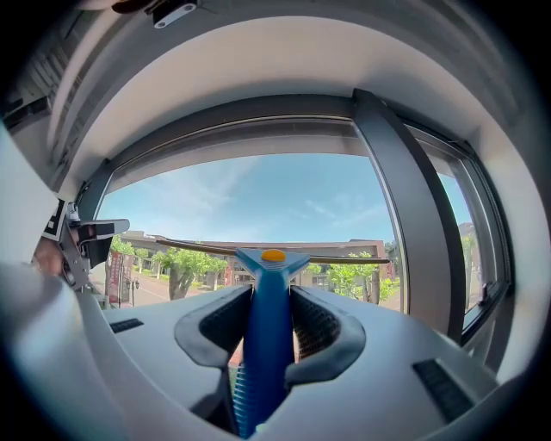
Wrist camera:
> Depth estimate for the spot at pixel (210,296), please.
About 7.1 cm.
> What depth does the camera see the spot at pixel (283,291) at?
About 9.0 cm.
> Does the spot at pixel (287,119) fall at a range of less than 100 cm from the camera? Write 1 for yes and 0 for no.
1
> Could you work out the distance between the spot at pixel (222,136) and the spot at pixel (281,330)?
About 71.3 cm.
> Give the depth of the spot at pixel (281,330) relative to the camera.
About 7.2 cm.
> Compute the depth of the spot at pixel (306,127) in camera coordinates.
About 48.3 cm.
